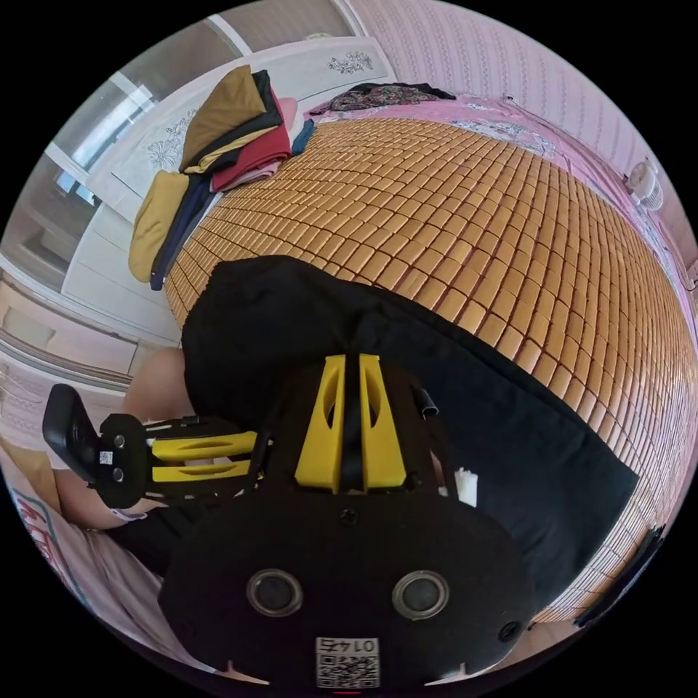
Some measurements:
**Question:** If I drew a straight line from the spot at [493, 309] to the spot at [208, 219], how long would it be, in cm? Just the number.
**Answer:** 71.0

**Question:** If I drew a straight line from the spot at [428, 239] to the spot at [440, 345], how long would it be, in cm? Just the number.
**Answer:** 14.4

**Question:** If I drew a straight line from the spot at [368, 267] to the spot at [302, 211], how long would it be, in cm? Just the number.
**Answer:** 19.4

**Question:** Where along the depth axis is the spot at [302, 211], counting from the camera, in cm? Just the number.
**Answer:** 29.8

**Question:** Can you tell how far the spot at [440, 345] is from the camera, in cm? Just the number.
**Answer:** 17.1

